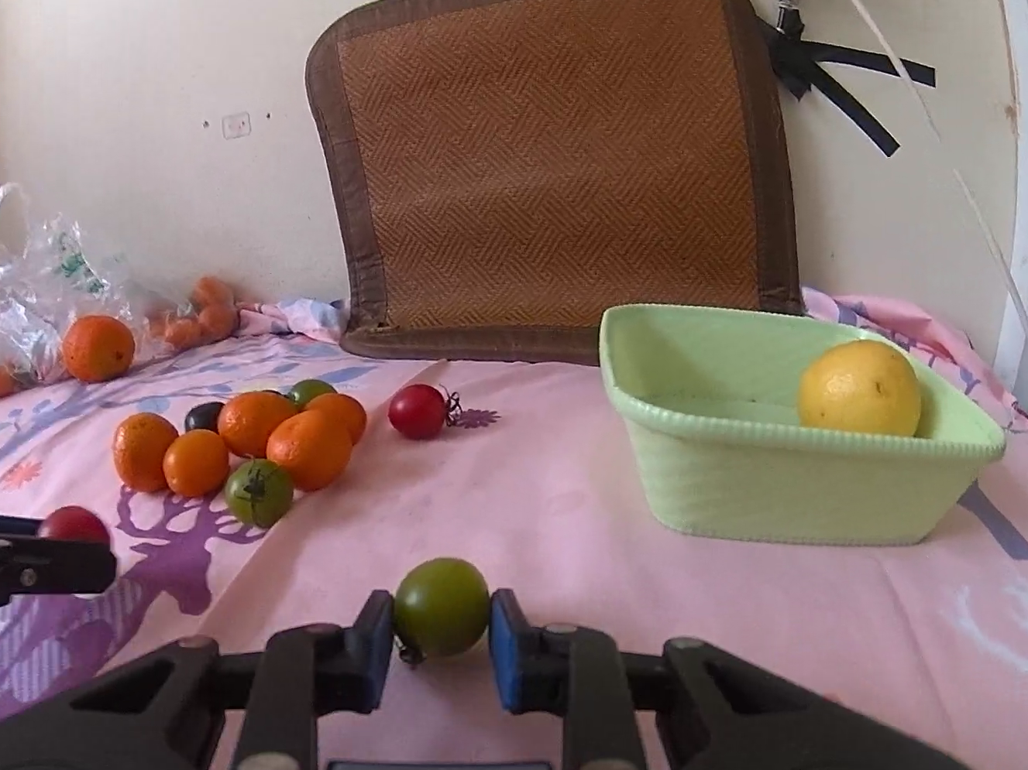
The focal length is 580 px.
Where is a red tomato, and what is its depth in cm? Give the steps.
Pixel: (419, 408)
Edge pixels: (388, 411), (447, 411)
Apparent size = 447 − 388 = 59 px
Physical size ≈ 2.9 cm
Depth = focal length × physical size ÷ apparent size = 580 × 2.9 ÷ 59 = 28.5 cm
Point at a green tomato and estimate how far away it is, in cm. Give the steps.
Pixel: (441, 597)
Edge pixels: (442, 558), (442, 657)
Apparent size = 657 − 558 = 99 px
Physical size ≈ 2.4 cm
Depth = focal length × physical size ÷ apparent size = 580 × 2.4 ÷ 99 = 14.1 cm
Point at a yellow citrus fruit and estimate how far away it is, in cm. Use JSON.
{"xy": [862, 388], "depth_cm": 19.0}
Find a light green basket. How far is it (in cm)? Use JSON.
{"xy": [703, 384], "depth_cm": 30.3}
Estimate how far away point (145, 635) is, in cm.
17.6
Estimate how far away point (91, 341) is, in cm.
42.7
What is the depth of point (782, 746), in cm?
5.5
